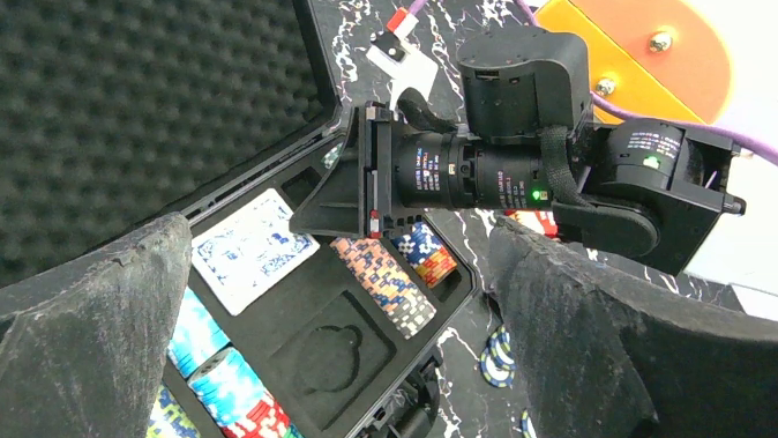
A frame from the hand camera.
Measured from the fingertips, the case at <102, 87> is 0.290 m away.
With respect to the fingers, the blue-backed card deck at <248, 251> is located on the left.
